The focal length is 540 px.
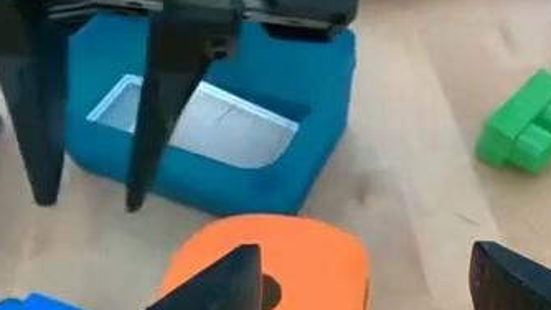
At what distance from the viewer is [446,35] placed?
41.4 cm

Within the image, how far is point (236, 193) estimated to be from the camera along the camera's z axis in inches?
11.17

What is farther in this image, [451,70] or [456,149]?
[451,70]

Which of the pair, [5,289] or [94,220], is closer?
[5,289]

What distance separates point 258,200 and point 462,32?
237mm

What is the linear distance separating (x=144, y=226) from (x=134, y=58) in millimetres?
139

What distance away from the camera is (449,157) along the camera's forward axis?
1.088 feet

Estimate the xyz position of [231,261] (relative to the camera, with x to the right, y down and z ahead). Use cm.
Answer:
(-0.8, 1.9, 9.6)

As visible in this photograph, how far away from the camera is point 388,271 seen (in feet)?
0.94

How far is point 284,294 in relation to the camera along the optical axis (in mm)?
199

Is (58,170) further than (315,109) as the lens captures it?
No

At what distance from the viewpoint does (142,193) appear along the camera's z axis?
204mm

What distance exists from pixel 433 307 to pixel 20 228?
25.6cm

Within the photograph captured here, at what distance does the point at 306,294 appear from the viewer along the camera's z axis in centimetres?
19.8

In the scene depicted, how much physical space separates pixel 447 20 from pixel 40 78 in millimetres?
332

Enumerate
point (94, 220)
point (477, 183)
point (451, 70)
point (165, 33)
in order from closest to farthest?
point (165, 33), point (477, 183), point (94, 220), point (451, 70)

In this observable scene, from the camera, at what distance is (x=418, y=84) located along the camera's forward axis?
1.251 ft

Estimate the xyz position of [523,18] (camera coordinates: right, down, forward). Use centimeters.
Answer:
(19.8, -10.9, 41.5)

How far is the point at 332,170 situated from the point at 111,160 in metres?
0.14

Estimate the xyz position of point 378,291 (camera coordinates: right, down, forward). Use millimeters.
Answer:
(55, 72, 279)

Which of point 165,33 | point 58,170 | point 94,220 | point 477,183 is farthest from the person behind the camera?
point 94,220

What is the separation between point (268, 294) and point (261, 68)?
20.8 cm

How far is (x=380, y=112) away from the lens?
0.37 m
